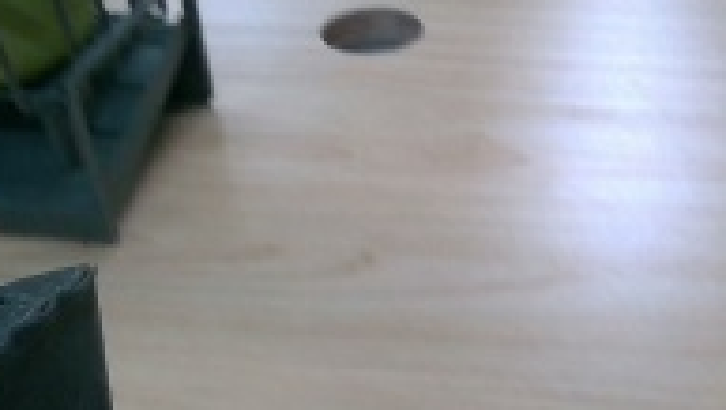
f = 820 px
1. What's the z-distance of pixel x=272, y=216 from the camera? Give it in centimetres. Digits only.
29.3
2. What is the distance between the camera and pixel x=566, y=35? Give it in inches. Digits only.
15.2
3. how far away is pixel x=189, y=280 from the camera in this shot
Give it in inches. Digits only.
10.6
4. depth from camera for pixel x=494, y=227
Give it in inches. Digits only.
10.9
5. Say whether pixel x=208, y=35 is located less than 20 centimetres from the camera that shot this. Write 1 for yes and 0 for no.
0
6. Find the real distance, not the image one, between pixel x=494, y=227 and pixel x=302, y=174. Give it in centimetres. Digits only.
7.7
